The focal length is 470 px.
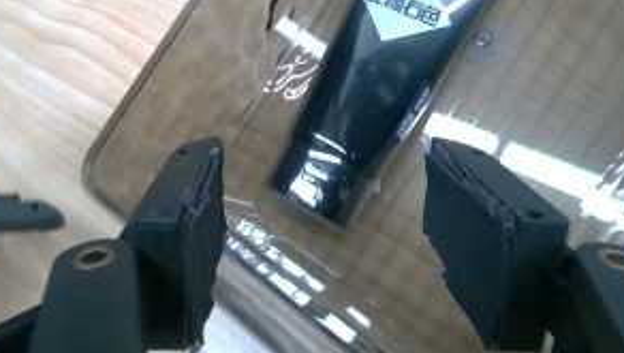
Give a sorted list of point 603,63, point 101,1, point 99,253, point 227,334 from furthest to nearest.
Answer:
1. point 101,1
2. point 227,334
3. point 603,63
4. point 99,253

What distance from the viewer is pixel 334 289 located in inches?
7.85

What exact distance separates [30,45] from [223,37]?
0.558 feet

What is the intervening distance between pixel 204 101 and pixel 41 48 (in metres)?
0.152

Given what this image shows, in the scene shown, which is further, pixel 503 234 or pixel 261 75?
pixel 261 75

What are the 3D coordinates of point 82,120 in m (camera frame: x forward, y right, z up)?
(0.249, -0.128, 0.031)

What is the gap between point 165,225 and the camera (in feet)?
0.223

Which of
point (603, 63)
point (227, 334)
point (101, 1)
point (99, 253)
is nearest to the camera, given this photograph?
point (99, 253)

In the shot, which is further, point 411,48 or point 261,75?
point 261,75

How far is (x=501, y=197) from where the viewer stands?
0.254ft

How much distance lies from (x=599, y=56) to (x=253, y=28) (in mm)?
137

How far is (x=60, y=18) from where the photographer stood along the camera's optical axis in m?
0.265

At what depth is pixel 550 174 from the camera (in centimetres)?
18.4

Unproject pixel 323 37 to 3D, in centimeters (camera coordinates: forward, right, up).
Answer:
(21.6, 0.5, 6.6)

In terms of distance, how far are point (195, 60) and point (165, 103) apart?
19 mm

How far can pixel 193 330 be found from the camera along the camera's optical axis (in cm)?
7.5

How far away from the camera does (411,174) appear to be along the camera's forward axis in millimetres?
198

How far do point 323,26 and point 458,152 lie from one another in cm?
14.0

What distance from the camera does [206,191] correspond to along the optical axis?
8.0 cm

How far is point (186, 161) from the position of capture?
89mm

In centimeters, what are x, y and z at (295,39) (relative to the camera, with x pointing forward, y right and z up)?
(21.9, -0.8, 6.6)

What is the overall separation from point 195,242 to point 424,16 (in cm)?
15.2

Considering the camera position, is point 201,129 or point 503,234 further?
point 201,129
